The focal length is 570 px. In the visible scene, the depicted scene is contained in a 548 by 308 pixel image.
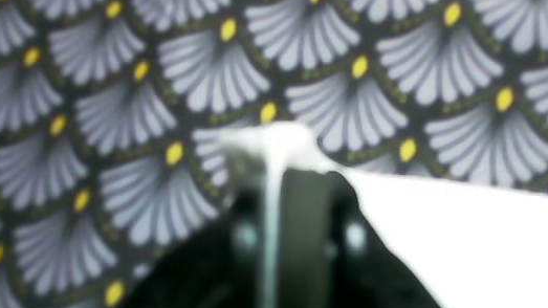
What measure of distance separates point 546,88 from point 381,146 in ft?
0.148

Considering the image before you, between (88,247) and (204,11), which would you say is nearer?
(88,247)

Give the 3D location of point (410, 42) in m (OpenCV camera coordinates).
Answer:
(0.038, -0.030, 0.162)

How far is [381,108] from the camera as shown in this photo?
0.508 ft

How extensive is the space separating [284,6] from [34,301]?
4.23 inches

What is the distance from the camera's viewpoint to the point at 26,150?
0.165 meters

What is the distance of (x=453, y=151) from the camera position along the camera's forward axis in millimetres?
146

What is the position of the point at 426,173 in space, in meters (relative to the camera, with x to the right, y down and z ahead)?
(0.039, 0.005, 0.145)

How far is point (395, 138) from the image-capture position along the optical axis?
150 mm

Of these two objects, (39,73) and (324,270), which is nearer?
(324,270)

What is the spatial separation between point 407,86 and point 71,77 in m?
0.097

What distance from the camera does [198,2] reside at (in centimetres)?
17.8

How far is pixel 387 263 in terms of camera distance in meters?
0.090

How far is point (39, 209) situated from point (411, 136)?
0.335 ft

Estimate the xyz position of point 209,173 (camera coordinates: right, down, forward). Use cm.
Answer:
(-1.7, 0.6, 15.4)

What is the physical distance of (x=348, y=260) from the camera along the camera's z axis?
92mm

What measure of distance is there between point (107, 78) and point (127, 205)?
0.041 m

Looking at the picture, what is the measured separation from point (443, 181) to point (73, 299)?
9.9 centimetres

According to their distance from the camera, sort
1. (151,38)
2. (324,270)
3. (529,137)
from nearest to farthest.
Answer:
(324,270), (529,137), (151,38)

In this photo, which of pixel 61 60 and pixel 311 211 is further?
pixel 61 60

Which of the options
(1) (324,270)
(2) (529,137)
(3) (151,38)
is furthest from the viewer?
(3) (151,38)

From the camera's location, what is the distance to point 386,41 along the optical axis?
0.164 m

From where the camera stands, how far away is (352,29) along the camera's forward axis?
16.7 centimetres
